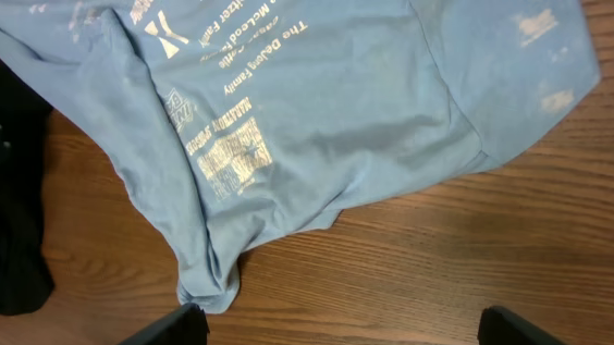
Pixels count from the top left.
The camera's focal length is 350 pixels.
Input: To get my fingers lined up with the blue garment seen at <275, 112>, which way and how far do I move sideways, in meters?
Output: Best guess: 0.063 meters left.
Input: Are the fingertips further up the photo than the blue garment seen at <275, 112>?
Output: No.
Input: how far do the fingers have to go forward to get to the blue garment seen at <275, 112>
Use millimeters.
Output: Looks like 260 millimeters.
